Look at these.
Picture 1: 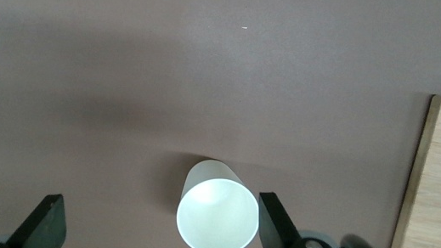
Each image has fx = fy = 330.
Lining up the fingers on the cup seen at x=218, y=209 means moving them 52 mm to the right and 110 mm down.
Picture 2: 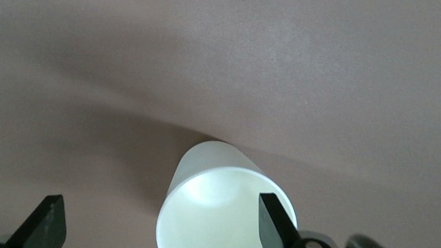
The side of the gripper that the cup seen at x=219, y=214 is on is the right.
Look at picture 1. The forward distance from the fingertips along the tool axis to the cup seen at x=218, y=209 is 190 mm.
